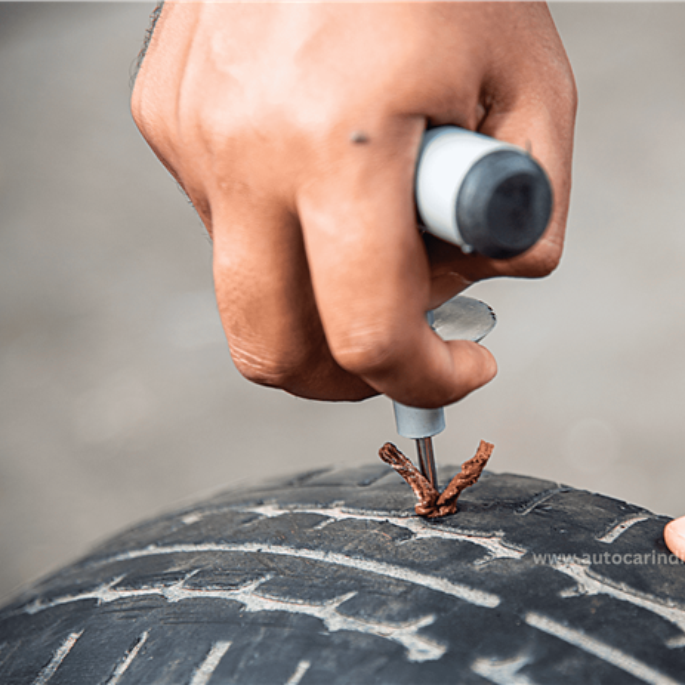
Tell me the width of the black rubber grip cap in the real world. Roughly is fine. ~3 centimeters
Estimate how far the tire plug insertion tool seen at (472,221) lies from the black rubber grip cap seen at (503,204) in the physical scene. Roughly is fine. ~1 centimeter
